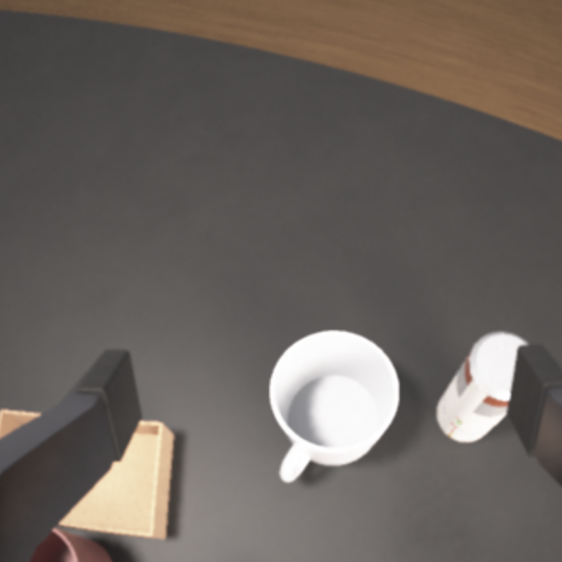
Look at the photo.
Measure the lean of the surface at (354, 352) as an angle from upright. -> Around 4 degrees.
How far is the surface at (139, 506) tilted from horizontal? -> Around 0 degrees.
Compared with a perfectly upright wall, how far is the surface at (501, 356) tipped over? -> Around 90 degrees.
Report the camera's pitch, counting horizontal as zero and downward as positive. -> Around 60 degrees.
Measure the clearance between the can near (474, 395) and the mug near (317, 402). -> Around 47 mm.
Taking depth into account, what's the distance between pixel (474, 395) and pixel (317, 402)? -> Around 163 mm.
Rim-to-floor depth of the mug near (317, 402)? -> Around 81 mm.
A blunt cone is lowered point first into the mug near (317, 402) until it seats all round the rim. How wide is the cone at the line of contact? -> Around 94 mm.
